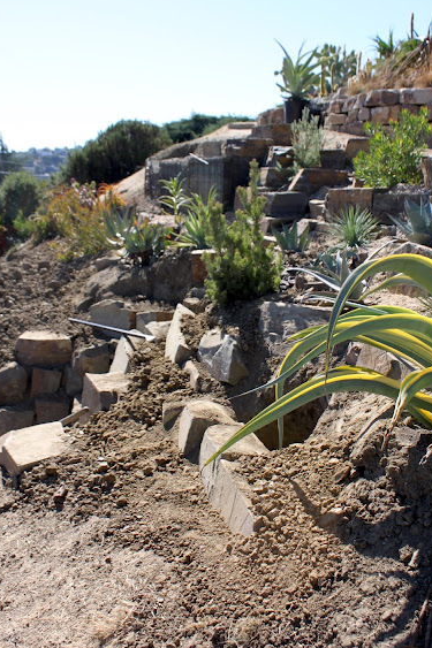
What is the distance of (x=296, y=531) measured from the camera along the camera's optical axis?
2382mm

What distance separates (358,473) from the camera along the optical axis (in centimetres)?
250

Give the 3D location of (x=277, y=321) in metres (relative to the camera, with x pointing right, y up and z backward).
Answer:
(0.43, 0.02, -4.24)

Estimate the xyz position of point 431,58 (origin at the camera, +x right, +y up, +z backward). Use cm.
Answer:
(368, 454, -1027)

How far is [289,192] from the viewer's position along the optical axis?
7.43 meters

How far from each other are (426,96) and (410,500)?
27.6 ft

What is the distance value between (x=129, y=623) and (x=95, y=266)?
5605 millimetres

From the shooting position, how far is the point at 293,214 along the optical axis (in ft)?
24.3

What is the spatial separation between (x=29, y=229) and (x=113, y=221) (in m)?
6.59

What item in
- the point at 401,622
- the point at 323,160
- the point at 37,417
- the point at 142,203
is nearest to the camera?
the point at 401,622

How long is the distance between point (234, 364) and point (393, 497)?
1968 mm

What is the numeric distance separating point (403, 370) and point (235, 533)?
45.3 inches

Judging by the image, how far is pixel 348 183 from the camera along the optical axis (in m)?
7.95

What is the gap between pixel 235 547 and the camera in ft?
8.02

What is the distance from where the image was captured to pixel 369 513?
7.45ft

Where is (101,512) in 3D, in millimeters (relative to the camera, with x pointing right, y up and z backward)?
(-559, -925, -2979)

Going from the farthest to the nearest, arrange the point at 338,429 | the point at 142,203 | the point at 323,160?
the point at 142,203 > the point at 323,160 > the point at 338,429

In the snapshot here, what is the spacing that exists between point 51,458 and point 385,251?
293 centimetres

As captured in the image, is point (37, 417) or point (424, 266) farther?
point (37, 417)

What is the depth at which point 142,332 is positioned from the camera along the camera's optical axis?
5.66 m

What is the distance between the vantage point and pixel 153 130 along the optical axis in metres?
17.7

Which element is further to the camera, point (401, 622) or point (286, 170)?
point (286, 170)

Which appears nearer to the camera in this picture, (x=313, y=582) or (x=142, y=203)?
(x=313, y=582)
